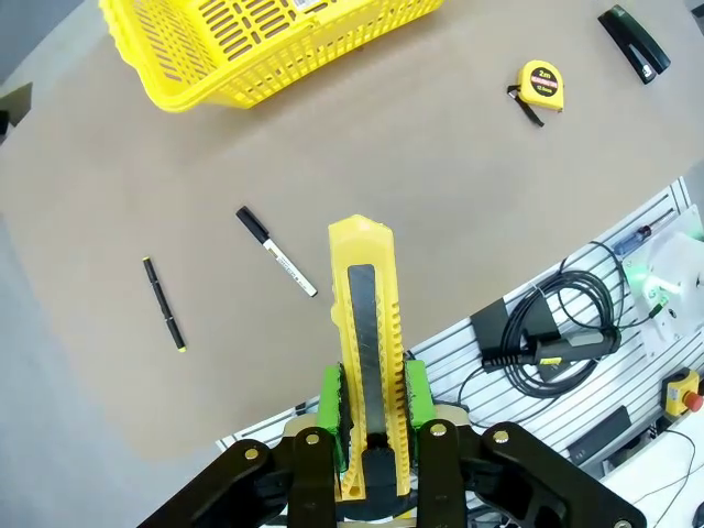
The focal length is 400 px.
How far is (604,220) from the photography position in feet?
1.50

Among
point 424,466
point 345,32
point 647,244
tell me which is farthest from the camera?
point 647,244

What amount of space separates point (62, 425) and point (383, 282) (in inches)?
81.29

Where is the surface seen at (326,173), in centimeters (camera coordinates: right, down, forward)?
(-2.8, -11.0, 45.8)

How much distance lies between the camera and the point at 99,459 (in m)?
1.48

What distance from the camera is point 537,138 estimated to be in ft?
1.45

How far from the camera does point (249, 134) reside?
453mm

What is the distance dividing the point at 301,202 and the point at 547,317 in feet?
1.45

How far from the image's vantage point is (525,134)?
0.44 meters

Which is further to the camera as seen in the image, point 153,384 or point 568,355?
point 568,355

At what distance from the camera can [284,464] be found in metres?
0.10

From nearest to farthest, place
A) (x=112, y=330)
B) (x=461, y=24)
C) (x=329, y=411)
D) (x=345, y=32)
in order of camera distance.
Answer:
(x=329, y=411), (x=345, y=32), (x=461, y=24), (x=112, y=330)

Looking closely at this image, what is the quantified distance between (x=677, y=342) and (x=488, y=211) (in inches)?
22.98

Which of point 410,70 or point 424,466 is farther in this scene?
point 410,70

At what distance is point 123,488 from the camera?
4.924 ft

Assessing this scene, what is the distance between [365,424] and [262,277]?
1.192 ft

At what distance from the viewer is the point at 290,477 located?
0.10 metres

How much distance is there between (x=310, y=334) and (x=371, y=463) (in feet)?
1.17

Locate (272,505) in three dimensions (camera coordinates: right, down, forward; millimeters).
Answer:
(-23, 69, 101)

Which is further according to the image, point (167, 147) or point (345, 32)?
point (167, 147)

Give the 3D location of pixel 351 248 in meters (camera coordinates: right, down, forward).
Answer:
(0.000, -0.006, 0.126)

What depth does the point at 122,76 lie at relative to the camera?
0.44 m

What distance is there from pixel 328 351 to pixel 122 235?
31.7 cm
